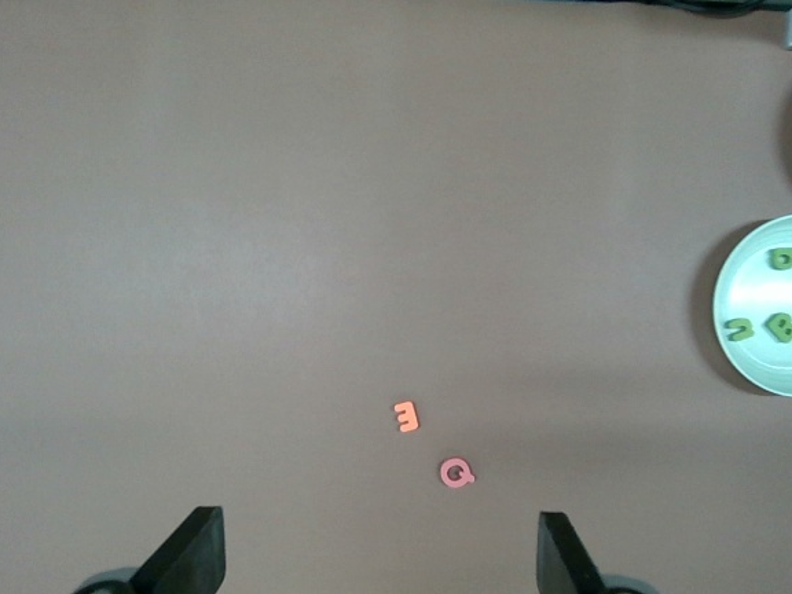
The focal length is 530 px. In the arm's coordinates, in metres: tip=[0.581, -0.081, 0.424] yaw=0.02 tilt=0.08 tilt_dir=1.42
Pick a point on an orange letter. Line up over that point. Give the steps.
Orange letter: at (406, 415)
Where the gripper would land: (401, 390)
Gap right in the picture: about 0.004 m
Gap up in the picture: about -0.028 m
Picture right, in the arm's axes = (cos(yaw), sin(yaw)) = (cos(0.02), sin(0.02)) = (1.000, 0.020)
Picture up, in the arm's axes = (-sin(yaw), cos(yaw)) = (-0.020, 1.000)
Move = gap right * picture right + gap up * picture up = 0.004 * (1.000, 0.020) + (-0.028) * (-0.020, 1.000) = (0.005, -0.028) m
Target = tip + move = (0.581, -0.081) + (0.005, -0.028) = (0.586, -0.109) m
Length of the move = sqrt(0.005^2 + (-0.028)^2) = 0.028 m
Lined up already (within 0.02 m)? 0.028 >= 0.02, so no
